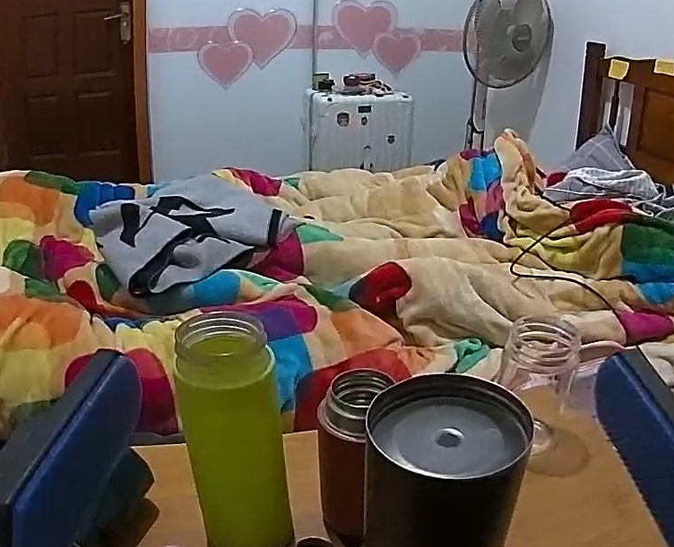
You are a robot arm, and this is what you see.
<question>The green bottle at [233, 435] vs the tall black tumbler cup at [439, 525]: is the first one nearer the camera? Yes or no?</question>
<answer>no</answer>
<question>Using depth, how far is the brown flask at [352, 453] from the tall black tumbler cup at [439, 525]?</question>
<answer>16.1 cm</answer>
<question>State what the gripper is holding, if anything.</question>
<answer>Nothing</answer>
<question>depth of the surface at [311, 414]</question>
<answer>67.8 cm</answer>
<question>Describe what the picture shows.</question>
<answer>Several open bottles and a dark tumbler stand on a wooden surface between two blue gripper jaws, with a bed covered in a colourful blanket, a fan, a white suitcase and a brown door behind them.</answer>
<question>How far back from the lens is the brown flask at [352, 453]?</question>
<answer>34.4 cm</answer>
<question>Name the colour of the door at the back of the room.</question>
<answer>Dark brown</answer>
